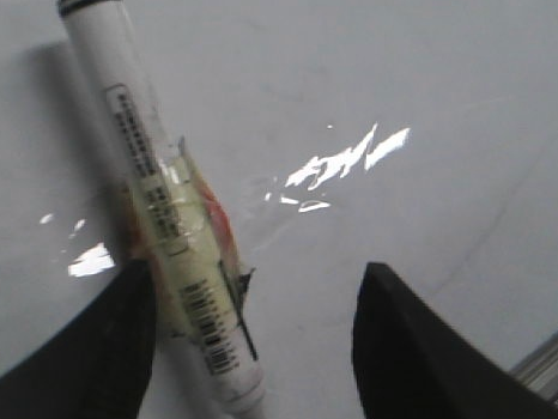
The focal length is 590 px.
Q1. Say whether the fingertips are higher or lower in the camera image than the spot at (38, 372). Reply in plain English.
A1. In the camera image, the fingertips appear higher than the spot at (38, 372).

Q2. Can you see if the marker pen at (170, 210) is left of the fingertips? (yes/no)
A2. Yes

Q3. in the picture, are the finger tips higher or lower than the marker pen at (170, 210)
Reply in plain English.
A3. The finger tips are lower in the picture.

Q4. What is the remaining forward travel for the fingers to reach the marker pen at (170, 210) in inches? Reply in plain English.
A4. I'd say 1.3 inches.

